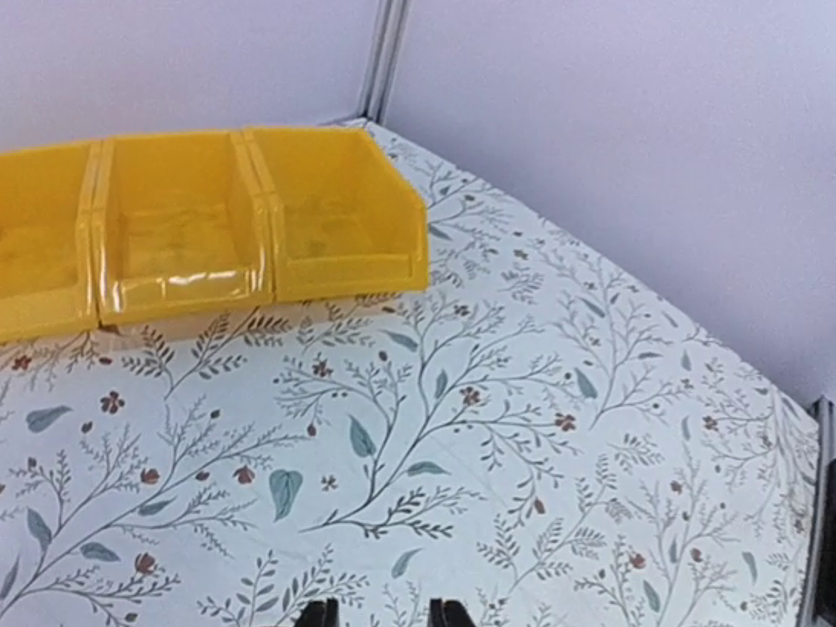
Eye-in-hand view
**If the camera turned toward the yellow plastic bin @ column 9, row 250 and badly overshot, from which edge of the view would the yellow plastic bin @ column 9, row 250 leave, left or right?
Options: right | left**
right

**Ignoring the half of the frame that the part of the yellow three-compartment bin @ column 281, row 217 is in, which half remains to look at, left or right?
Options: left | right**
right

